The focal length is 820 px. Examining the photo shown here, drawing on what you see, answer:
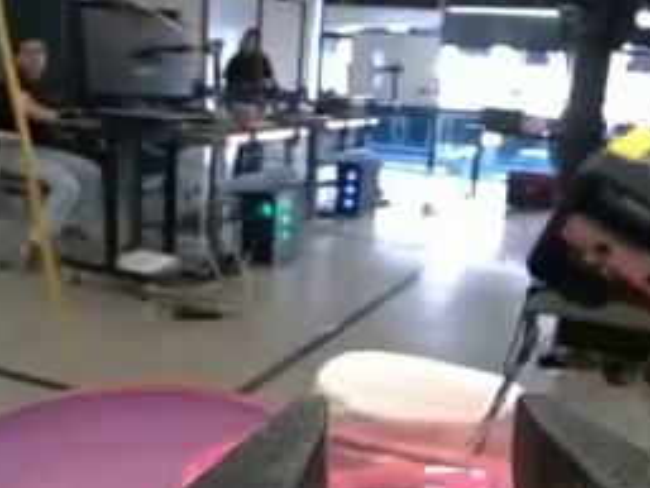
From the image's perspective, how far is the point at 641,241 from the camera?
28.4 centimetres

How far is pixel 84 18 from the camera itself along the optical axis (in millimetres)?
3955

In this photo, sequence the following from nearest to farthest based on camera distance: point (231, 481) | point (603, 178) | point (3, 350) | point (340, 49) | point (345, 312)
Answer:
point (231, 481), point (603, 178), point (3, 350), point (345, 312), point (340, 49)

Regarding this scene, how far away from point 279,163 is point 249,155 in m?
0.34

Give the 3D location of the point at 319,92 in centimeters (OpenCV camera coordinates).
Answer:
(-3.0, -98.6, 545.9)

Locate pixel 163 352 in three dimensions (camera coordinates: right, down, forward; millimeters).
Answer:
(-676, 459, 3431)

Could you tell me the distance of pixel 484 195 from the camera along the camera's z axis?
541.3 centimetres

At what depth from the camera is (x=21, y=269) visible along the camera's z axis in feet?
14.78

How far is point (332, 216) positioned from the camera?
588.1cm

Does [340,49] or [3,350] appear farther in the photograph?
[340,49]

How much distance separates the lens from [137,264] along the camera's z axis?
420.4cm

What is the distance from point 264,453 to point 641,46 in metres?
1.12

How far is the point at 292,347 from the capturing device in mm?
3590

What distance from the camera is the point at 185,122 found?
408.9 centimetres

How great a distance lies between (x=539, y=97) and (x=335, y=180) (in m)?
1.46

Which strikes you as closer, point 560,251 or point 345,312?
point 560,251

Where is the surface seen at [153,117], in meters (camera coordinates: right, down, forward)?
(-0.809, -0.590, 3.940)

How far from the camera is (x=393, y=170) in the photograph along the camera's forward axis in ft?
18.06

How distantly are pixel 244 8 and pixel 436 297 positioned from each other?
101.71 inches

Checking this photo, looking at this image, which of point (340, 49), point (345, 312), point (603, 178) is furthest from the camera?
point (340, 49)

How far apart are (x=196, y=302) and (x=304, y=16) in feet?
7.95

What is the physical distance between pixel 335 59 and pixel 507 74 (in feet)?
3.69

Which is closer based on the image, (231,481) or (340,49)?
(231,481)
